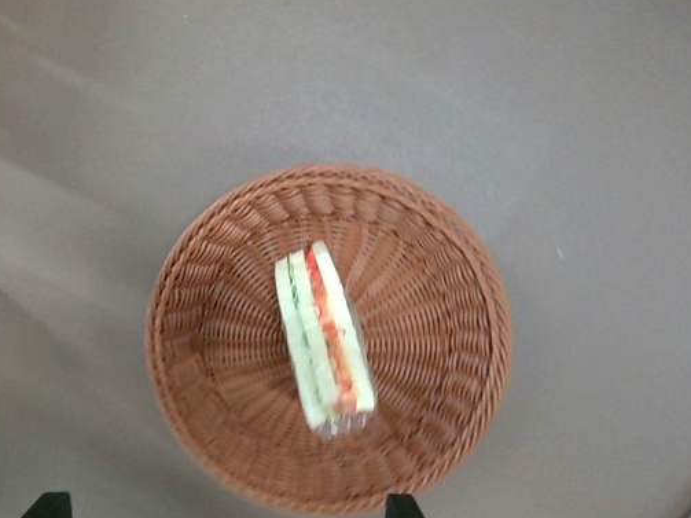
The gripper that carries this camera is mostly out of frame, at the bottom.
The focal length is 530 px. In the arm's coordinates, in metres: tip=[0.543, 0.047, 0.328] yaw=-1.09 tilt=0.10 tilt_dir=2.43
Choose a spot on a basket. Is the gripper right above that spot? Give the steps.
Basket: pixel (441, 421)
Where the gripper would land: (285, 332)
Offset right in the image: about 0.130 m
Offset up in the image: about -0.087 m
Image right, in the arm's axes = (cos(yaw), sin(yaw)) = (cos(-1.09), sin(-1.09)) = (0.462, -0.887)
Image up, in the arm's axes = (-sin(yaw), cos(yaw)) = (0.887, 0.462)
Move = offset right * image right + offset up * image up = 0.130 * (0.462, -0.887) + (-0.087) * (0.887, 0.462) = (-0.017, -0.156) m
Target = tip + move = (0.543, 0.047) + (-0.017, -0.156) = (0.526, -0.109) m
Distance to move = sqrt((-0.017)^2 + (-0.156)^2) = 0.157 m
Lined up (within 0.02 m)? 0.157 >= 0.02, so no
